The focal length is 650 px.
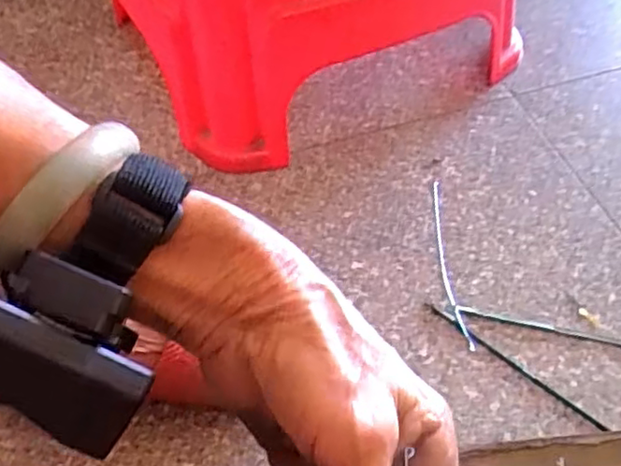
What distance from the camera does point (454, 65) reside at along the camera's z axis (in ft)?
2.167

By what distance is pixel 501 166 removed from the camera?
575mm

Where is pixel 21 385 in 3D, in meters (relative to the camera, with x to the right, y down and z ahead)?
(-0.083, 0.044, 0.191)

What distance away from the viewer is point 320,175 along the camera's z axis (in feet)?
1.889

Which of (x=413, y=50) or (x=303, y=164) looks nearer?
(x=303, y=164)

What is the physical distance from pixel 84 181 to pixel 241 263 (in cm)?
5.7

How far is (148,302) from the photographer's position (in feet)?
0.750

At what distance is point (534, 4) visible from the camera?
0.740 m

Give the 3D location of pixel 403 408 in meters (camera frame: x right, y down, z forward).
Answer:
(0.032, 0.060, 0.222)

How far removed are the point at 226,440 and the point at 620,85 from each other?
514mm

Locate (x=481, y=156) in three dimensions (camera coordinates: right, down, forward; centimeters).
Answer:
(15.5, -6.9, 58.0)

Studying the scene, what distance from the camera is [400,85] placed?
0.649 meters

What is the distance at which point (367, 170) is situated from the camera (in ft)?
1.880

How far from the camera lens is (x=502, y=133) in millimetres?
602

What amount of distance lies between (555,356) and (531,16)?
0.442 m

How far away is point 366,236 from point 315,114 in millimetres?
157

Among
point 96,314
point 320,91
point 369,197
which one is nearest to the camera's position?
point 96,314

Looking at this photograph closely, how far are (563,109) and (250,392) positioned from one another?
1.610 feet

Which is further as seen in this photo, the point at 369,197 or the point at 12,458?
the point at 369,197

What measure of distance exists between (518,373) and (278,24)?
0.316 meters

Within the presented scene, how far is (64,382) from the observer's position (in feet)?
0.641

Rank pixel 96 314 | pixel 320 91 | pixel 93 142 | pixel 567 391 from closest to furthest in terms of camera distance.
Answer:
pixel 96 314 < pixel 93 142 < pixel 567 391 < pixel 320 91

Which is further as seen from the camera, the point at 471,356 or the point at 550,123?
the point at 550,123
